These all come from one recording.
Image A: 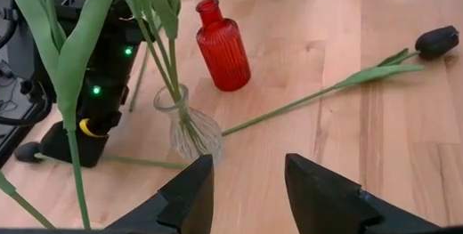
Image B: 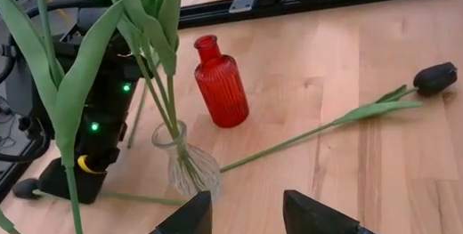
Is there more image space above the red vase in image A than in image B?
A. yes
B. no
B

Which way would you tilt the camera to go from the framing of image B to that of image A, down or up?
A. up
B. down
B

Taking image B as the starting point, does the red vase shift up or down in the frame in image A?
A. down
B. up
B

